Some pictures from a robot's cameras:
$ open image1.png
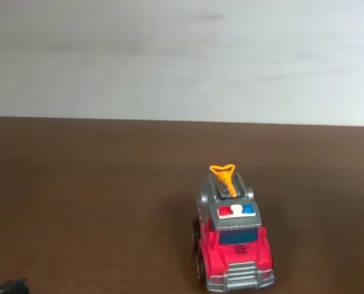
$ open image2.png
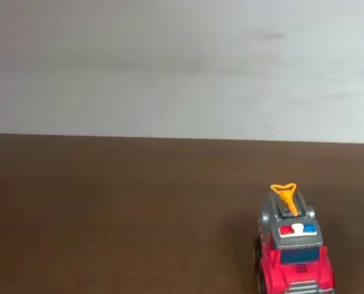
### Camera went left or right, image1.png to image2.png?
Left

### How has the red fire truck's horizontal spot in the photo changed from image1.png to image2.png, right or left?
Right

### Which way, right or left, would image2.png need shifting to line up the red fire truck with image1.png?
Left

